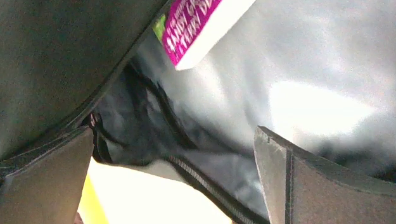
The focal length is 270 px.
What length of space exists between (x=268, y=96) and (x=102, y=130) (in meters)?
0.17

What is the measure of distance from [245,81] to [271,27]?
0.05 meters

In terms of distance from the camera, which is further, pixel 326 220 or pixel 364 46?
pixel 364 46

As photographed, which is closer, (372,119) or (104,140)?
(372,119)

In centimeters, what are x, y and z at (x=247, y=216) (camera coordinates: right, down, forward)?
(3.8, 8.0, 21.4)

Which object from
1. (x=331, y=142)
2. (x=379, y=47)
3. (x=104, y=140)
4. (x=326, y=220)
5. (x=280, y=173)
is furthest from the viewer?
(x=104, y=140)

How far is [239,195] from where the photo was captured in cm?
22.3

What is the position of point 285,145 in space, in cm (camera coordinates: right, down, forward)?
(3.5, 1.3, 11.2)

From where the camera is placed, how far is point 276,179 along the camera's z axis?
0.12 m

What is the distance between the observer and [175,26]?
0.24 meters

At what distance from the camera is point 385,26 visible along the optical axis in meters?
0.16

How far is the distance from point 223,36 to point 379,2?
112mm

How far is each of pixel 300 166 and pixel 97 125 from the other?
0.23 meters

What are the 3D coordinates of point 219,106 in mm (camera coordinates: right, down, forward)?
(20, -6, 260)

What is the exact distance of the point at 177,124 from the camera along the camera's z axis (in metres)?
0.29

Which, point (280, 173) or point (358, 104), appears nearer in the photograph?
point (280, 173)

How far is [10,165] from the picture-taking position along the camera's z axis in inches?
3.41

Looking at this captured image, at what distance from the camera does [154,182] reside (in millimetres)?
447

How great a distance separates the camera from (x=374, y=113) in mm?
178

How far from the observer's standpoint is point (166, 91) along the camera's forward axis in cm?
29.8

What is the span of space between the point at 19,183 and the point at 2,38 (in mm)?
64

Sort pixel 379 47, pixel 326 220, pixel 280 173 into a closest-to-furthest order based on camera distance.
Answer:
pixel 326 220, pixel 280 173, pixel 379 47

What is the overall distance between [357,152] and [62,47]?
194mm
